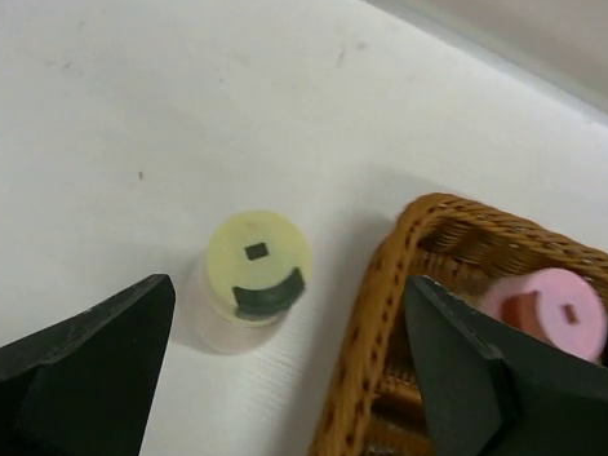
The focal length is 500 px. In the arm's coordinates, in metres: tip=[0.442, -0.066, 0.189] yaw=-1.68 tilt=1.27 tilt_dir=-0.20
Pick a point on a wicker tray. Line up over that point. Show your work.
Wicker tray: pixel (460, 242)
Going straight down, the gripper lands at: (217, 357)
Offset right in the image: about 0.149 m
Offset up in the image: about 0.075 m
Image right, in the arm's axes = (cos(yaw), sin(yaw)) = (cos(-1.68), sin(-1.68)) = (-0.109, -0.994)
Image up, in the arm's axes = (-sin(yaw), cos(yaw)) = (0.994, -0.109)
Move = offset right * image right + offset up * image up = 0.149 * (-0.109, -0.994) + 0.075 * (0.994, -0.109) = (0.058, -0.156) m
New position = tip + move = (0.442, -0.066) + (0.058, -0.156) = (0.500, -0.222) m
Distance to move = sqrt(0.058^2 + (-0.156)^2) = 0.166 m
Lined up to begin with (within 0.02 m)? 0.166 >= 0.02, so no
